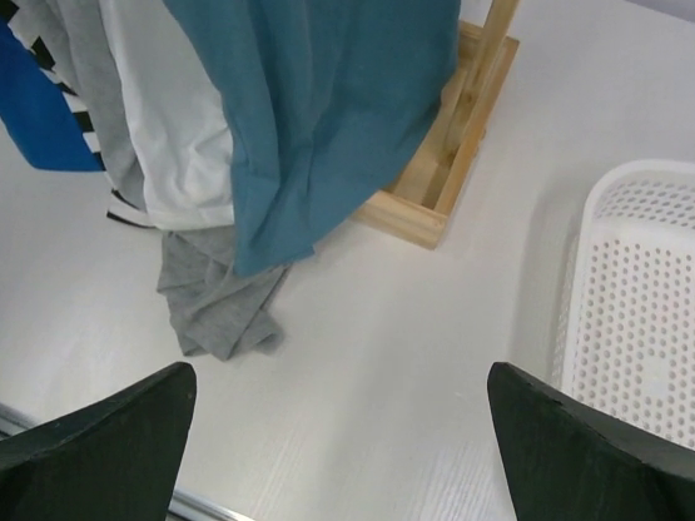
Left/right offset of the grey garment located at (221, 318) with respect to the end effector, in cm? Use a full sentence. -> The left-right offset of the grey garment located at (221, 318) with respect to the end effector is 11.9cm to the left.
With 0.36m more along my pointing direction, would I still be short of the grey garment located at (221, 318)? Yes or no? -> No.
